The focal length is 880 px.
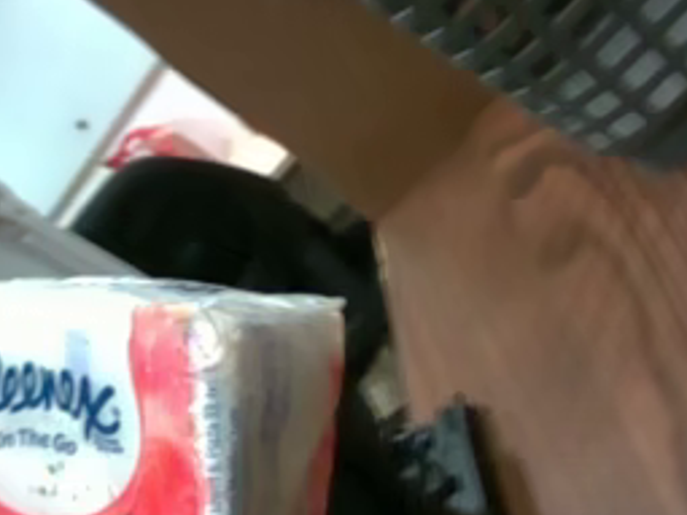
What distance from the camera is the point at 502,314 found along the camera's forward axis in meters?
0.667

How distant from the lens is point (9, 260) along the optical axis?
0.363 metres

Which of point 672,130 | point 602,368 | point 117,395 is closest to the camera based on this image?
point 117,395

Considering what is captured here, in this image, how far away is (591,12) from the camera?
538 mm

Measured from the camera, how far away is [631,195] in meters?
0.627

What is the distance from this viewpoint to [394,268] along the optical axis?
879 millimetres

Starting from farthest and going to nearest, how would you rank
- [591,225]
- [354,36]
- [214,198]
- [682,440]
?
[214,198] > [354,36] > [591,225] > [682,440]

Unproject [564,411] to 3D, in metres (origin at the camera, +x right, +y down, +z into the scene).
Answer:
(0.129, 0.093, 0.542)

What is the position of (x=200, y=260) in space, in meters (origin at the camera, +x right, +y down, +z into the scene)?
(-0.278, 0.006, 1.663)

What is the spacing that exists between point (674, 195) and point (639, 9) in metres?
0.120

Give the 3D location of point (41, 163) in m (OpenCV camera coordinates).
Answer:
(-0.961, -0.301, 2.702)

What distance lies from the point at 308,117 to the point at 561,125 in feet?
1.308

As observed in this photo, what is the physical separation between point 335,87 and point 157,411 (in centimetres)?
85.7

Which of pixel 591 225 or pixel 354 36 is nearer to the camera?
pixel 591 225

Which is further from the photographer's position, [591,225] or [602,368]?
[591,225]

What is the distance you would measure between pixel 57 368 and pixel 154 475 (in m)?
0.018

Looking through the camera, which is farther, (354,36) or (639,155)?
(354,36)

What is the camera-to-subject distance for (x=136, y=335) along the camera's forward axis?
0.308 feet

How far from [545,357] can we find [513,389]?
0.097 feet

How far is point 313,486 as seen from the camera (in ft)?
0.360

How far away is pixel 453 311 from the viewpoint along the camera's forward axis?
0.727 meters

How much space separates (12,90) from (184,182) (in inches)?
51.78

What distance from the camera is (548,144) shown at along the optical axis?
0.776m
